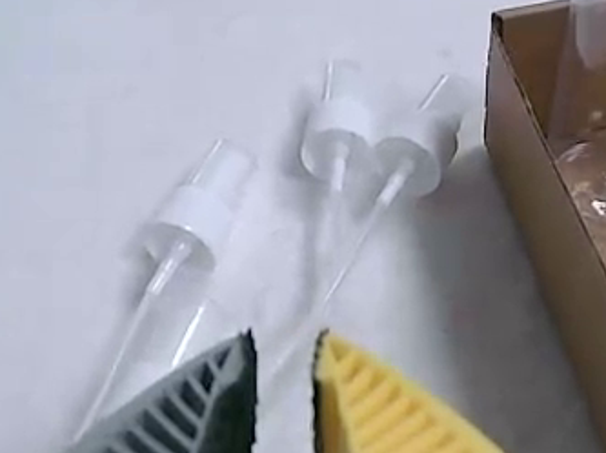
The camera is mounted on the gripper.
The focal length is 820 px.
Operator: Let me know whether the point at (315, 20) is farther from the camera than 500 millimetres. Format: JSON
Robot: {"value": false}
Operator: Along the viewing direction, how far away is the point at (304, 100) in millimeters? Format: JSON
Robot: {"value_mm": 304}
Operator: How far into the scene is the point at (481, 402), counting from the camera in millimeters? Format: JSON
Robot: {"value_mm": 215}
Operator: Compare the point at (73, 144) with the point at (555, 139): which one is closer to the camera? Format: JSON
Robot: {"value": "point at (555, 139)"}
Operator: How far is the point at (142, 251) from me, looking through this camera in millimeters? Format: JSON
Robot: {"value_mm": 261}
Operator: In this picture, how far from the camera is the point at (195, 155) in millimeters? Format: JSON
Robot: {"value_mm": 290}
